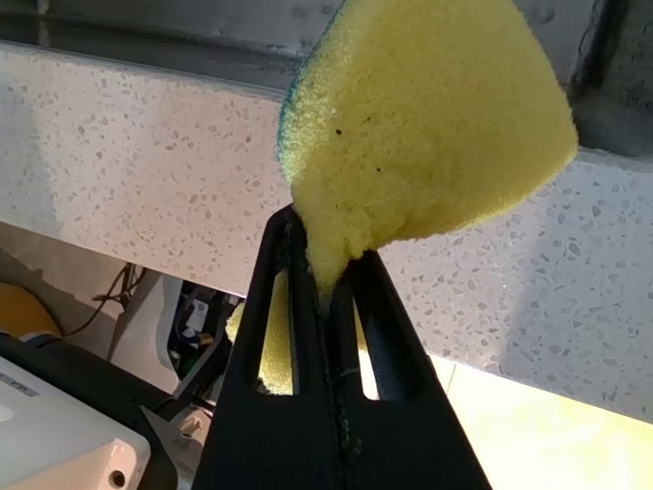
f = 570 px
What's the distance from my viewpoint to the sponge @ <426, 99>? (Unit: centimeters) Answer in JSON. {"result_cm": 11.2}
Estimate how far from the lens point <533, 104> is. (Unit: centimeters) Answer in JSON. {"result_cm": 12.1}
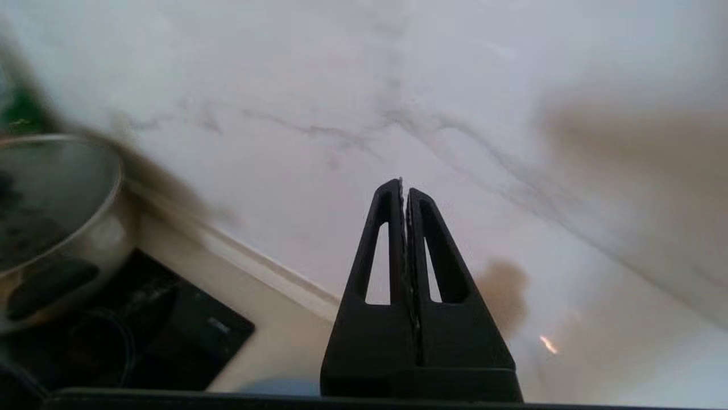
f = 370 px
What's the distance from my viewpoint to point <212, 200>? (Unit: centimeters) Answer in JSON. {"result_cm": 45.1}
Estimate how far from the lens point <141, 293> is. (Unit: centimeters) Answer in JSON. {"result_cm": 46.7}
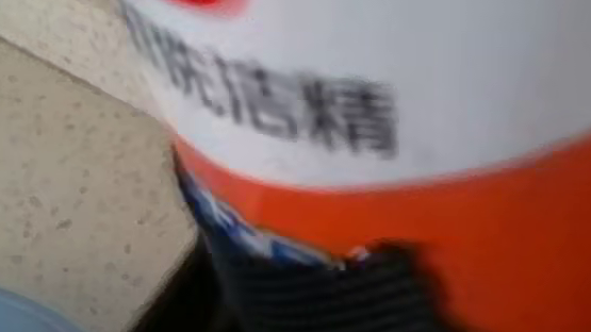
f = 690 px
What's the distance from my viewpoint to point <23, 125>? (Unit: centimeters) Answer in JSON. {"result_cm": 26.3}
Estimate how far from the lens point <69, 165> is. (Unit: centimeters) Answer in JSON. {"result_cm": 24.9}
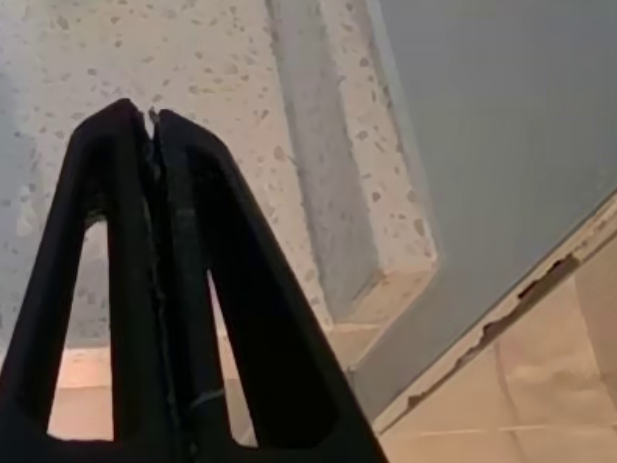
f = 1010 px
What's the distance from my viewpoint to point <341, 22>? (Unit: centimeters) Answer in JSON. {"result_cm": 29.6}
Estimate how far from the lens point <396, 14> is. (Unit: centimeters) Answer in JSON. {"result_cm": 28.8}
